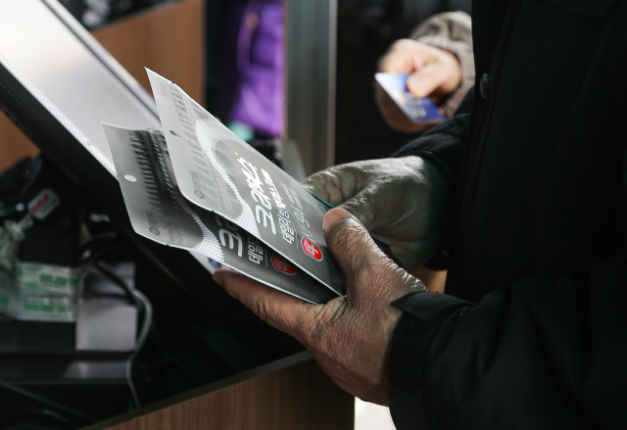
<question>Regardless of distance from the camera, is the silver packaging at (191, 218) or the blue and white card at (409, 99) bigger?</question>
<answer>the silver packaging</answer>
<question>How far would I have to move to get from the blue and white card at (409, 99) to the silver packaging at (191, 218) in a straight line? Answer in centimetres. A rough figure will do.</question>
<answer>43 centimeters</answer>
<question>closer one? the blue and white card at (409, 99) / the silver packaging at (191, 218)</question>
<answer>the silver packaging</answer>
